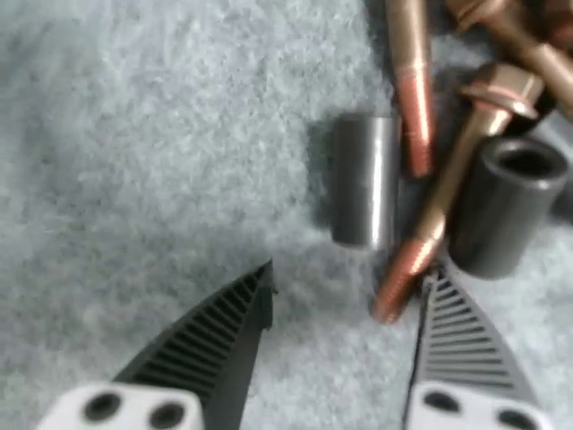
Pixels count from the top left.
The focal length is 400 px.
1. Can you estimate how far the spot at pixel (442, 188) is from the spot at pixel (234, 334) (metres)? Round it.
about 0.06 metres
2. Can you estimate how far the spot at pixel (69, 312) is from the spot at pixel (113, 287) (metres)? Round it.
about 0.02 metres
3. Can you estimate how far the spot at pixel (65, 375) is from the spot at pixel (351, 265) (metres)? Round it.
about 0.11 metres
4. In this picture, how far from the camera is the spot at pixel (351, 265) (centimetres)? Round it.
about 12 centimetres
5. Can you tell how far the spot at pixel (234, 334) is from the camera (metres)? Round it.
about 0.10 metres
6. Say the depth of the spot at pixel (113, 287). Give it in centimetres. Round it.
about 13 centimetres
